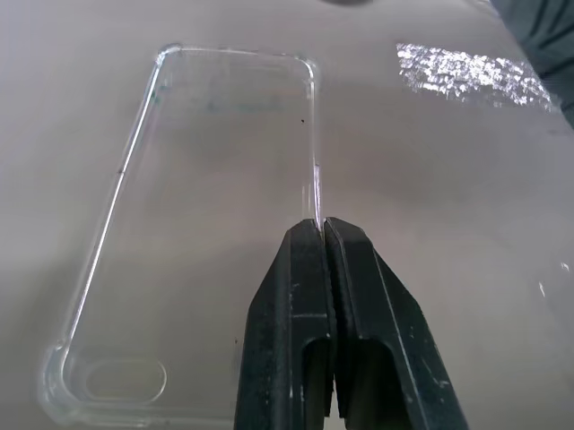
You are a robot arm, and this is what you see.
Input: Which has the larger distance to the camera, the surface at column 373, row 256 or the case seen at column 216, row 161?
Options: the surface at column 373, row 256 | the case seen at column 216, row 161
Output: the case seen at column 216, row 161
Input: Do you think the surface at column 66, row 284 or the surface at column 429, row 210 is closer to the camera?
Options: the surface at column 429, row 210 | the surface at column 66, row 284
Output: the surface at column 66, row 284
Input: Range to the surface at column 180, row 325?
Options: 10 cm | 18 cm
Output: 10 cm
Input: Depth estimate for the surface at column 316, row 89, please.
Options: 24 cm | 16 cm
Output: 16 cm
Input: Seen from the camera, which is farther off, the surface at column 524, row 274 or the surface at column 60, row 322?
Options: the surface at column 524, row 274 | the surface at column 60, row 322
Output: the surface at column 524, row 274
